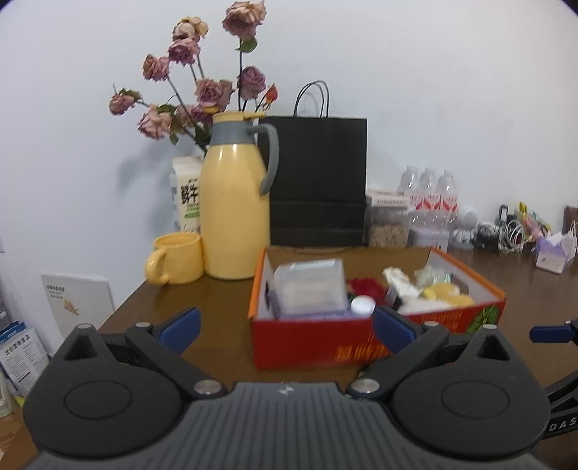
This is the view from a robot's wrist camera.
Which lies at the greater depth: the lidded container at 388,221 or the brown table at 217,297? I'd go with the lidded container.
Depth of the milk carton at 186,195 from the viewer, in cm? Somewhere near 54.6 centimetres.
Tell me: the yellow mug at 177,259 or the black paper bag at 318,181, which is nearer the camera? That would be the yellow mug.
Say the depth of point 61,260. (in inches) About 30.9 inches from the camera.
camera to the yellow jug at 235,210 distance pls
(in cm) Maybe 47.5 centimetres.
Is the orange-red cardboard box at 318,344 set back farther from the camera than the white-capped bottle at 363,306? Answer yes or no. No.
